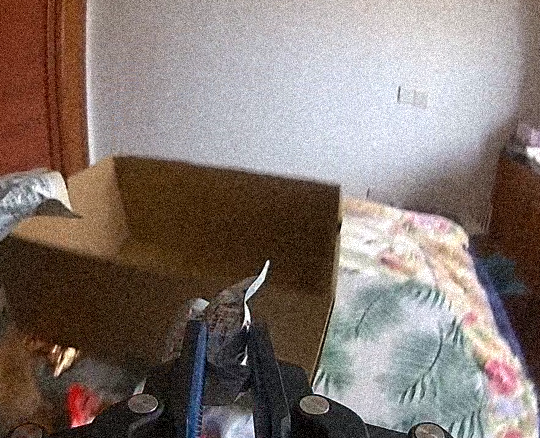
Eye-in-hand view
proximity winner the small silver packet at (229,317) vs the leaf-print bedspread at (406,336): The small silver packet
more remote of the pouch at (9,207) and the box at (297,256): The box
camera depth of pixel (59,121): 48.1 inches
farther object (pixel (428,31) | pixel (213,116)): Pixel (213,116)
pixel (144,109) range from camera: 84.6 inches
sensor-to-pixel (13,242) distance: 10.5 inches
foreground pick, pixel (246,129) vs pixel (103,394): Pixel (103,394)
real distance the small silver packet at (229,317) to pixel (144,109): 89.5 inches
